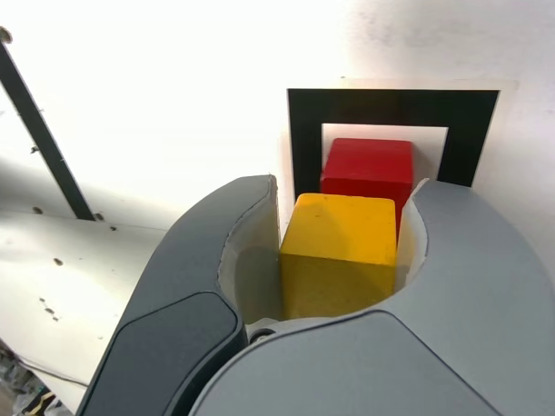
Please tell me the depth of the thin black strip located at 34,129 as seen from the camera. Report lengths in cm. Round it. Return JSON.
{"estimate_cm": 24}
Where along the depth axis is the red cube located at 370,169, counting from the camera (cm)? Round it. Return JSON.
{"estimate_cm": 16}
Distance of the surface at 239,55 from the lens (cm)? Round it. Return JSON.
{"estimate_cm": 18}
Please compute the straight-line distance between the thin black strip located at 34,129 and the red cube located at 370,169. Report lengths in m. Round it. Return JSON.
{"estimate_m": 0.23}
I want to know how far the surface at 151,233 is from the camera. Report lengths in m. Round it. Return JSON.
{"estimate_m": 0.28}
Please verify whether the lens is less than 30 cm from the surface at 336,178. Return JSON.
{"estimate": true}
